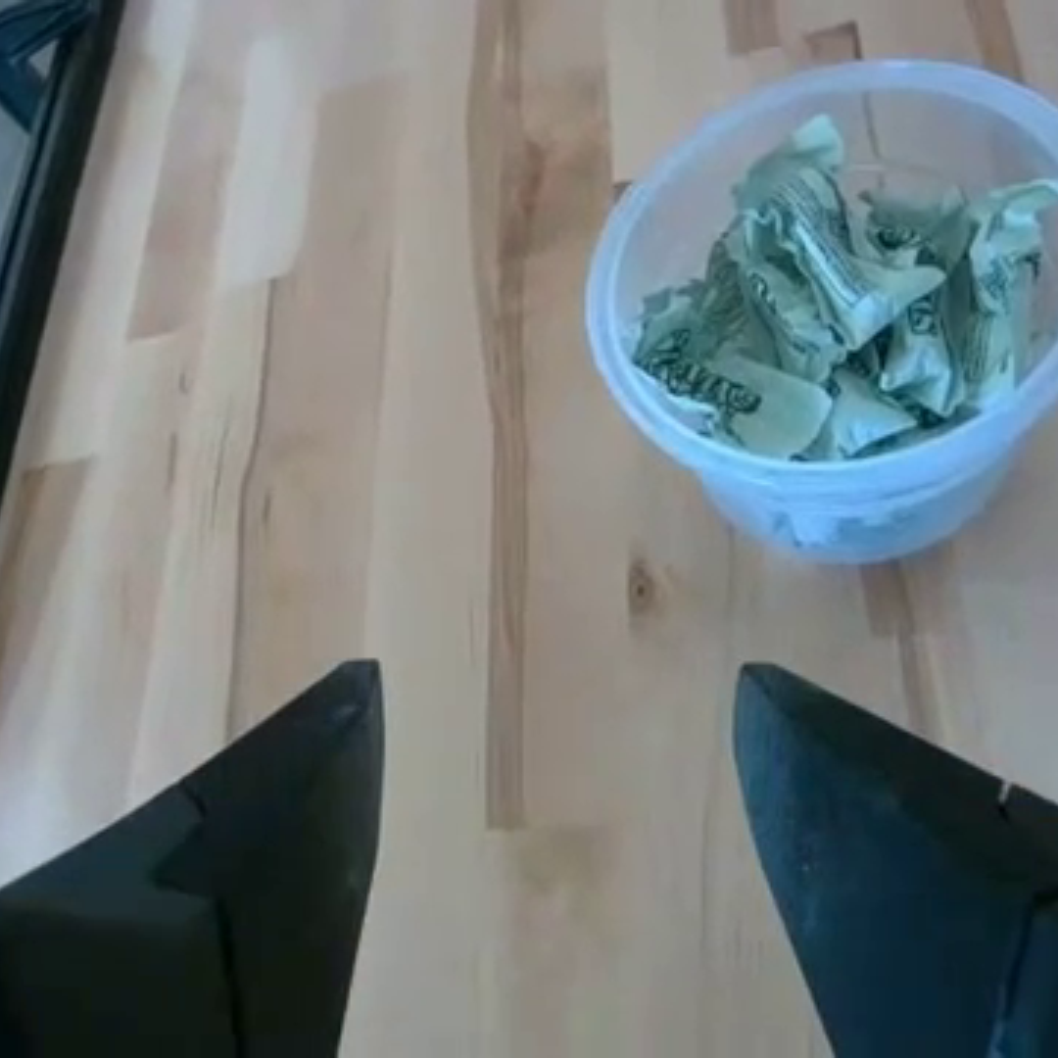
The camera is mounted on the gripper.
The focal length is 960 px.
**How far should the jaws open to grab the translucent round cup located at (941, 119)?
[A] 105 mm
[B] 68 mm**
A

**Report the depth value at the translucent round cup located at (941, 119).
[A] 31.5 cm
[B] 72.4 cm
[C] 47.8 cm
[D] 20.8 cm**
D

